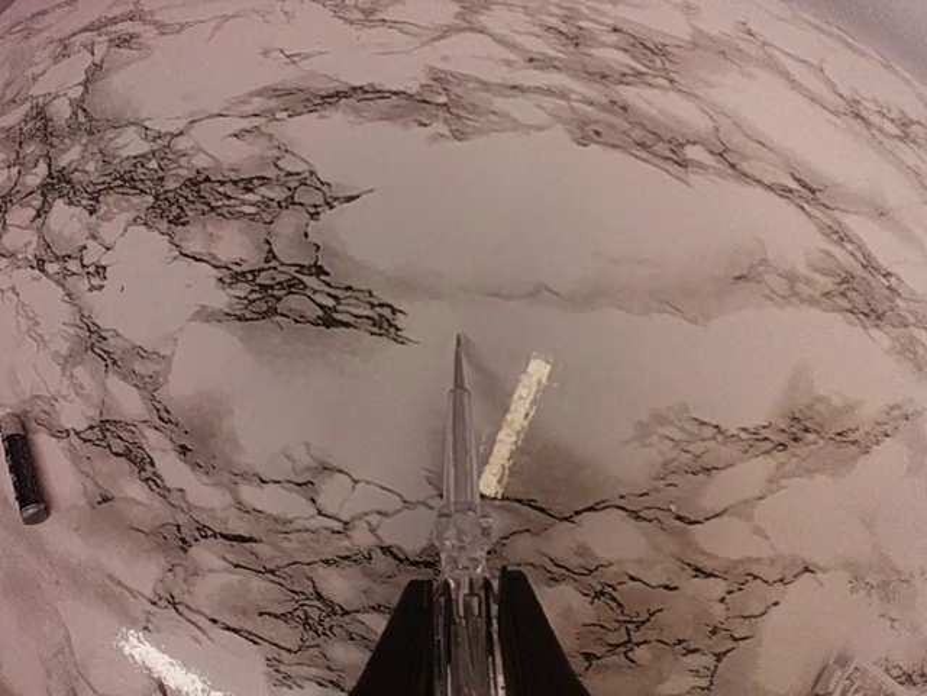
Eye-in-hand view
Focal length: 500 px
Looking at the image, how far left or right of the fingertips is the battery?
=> 0.151 m to the left
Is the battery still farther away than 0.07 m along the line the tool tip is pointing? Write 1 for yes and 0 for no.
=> 0
